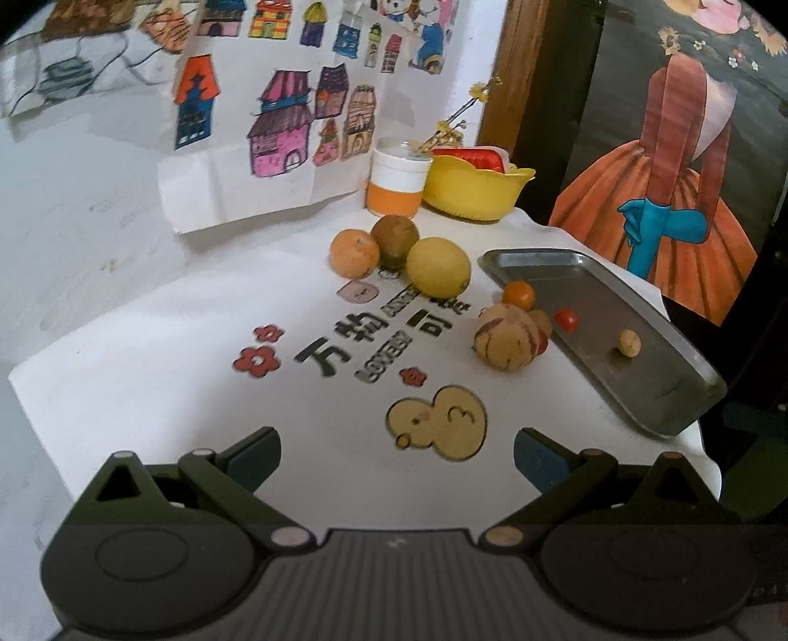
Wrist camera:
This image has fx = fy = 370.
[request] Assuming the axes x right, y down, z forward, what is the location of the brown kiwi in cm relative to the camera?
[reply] (-0.3, -9.8, 34.2)
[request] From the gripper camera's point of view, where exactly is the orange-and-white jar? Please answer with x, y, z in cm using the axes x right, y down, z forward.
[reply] (0.0, -21.6, 46.2)
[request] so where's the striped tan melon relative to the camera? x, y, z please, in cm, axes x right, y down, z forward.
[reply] (7.6, -0.5, 25.2)
